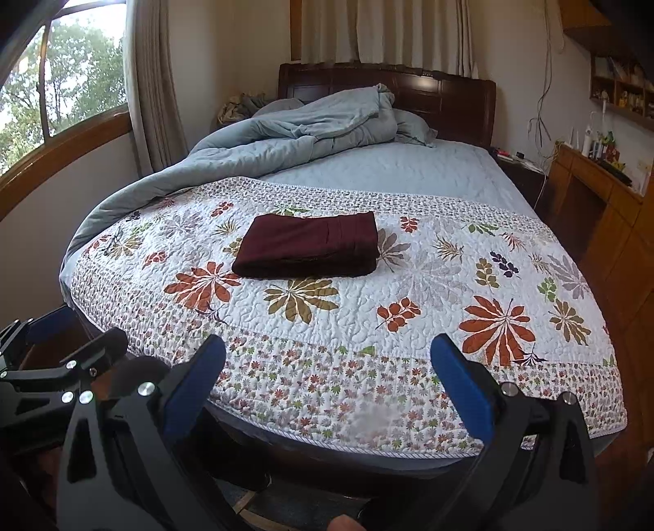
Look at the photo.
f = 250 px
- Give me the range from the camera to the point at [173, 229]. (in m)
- Roughly 0.663 meters.
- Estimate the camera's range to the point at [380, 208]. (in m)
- Roughly 0.747 meters.
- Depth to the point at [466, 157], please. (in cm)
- Roughly 122.2 centimeters.
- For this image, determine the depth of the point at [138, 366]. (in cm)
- Roughly 29.3 centimeters.
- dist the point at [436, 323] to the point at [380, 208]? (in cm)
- Roughly 44.2 centimeters.
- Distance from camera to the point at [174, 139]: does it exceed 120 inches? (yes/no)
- No.
